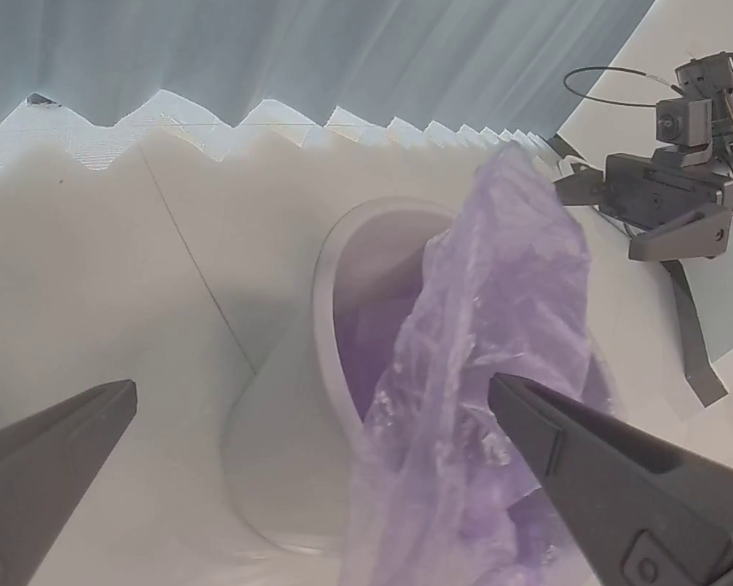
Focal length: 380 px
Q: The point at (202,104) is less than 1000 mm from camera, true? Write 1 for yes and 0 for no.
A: 1
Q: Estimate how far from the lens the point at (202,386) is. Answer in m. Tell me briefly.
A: The camera is separated from the point at (202,386) by 0.343 m.
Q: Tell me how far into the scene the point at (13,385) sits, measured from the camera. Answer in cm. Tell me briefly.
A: The point at (13,385) sits 23.4 cm from the camera.
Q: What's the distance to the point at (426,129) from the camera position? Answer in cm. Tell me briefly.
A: The estimated depth of the point at (426,129) from the camera is 105.9 cm.
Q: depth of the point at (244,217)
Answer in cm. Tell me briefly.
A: Seen from the camera, the point at (244,217) lies at a depth of 49.0 cm.
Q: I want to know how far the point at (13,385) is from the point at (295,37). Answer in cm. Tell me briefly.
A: The point at (13,385) and the point at (295,37) sit about 63.2 cm from each other.
